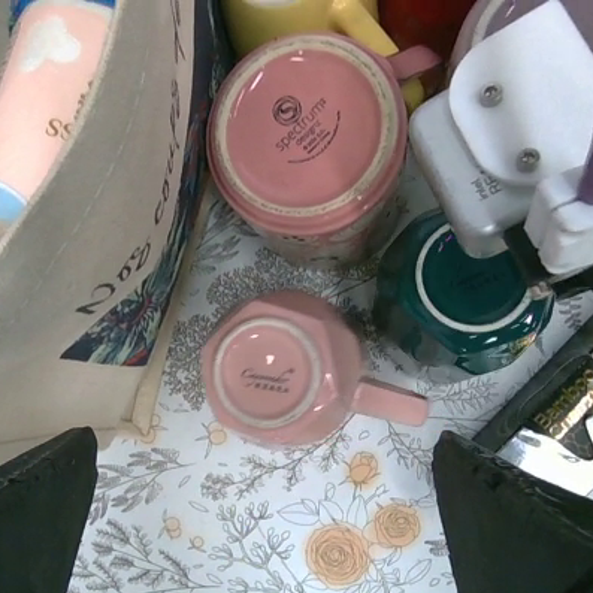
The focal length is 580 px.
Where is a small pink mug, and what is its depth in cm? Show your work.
Location: (281, 369)
Endpoints: (295, 290), (323, 440)
Apparent span = sqrt((323 - 295)^2 + (440 - 290)^2) = 153 px
Physical span ≈ 7.1 cm
Depth = focal length * physical span / apparent span = 580 * 7.1 / 153 = 26.9 cm
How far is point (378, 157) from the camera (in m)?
0.234
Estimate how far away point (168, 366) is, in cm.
37.7
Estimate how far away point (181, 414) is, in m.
0.376
